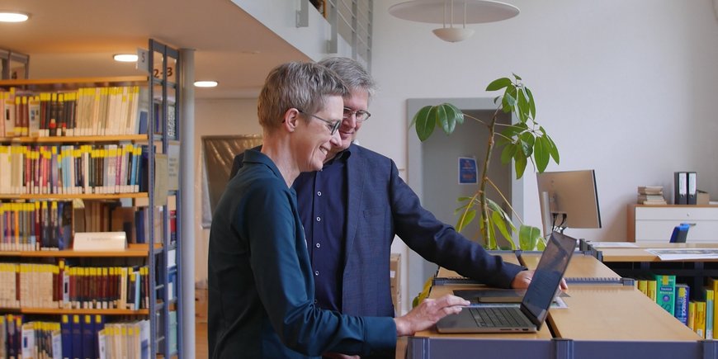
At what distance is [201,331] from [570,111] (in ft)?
13.7

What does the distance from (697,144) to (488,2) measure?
3706 mm

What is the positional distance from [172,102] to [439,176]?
3929 mm

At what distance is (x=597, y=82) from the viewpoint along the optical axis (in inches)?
299

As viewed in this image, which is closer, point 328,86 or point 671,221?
point 328,86

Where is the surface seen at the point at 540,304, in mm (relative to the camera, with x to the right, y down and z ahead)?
(394, 271, 1678)

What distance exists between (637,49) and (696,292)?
413cm

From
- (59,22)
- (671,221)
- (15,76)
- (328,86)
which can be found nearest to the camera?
(328,86)

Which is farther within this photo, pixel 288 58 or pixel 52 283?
pixel 288 58

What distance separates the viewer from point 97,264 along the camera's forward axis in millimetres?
4832

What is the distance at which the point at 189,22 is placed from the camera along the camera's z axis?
165 inches

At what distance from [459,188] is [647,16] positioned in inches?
99.4

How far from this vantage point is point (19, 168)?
4773mm

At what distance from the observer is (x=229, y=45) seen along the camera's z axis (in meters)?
5.03

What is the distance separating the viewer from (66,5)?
12.0ft

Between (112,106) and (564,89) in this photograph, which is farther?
(564,89)

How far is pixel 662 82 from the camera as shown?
24.6 feet

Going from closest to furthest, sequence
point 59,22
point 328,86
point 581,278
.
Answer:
point 328,86, point 581,278, point 59,22

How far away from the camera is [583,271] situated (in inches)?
91.7

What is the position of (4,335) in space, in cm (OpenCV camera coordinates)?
(-219, 97, 480)

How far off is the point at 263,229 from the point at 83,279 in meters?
3.60

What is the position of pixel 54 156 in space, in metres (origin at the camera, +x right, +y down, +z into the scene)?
(-1.85, -0.14, 4.71)

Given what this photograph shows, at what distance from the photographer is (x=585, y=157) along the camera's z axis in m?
7.59
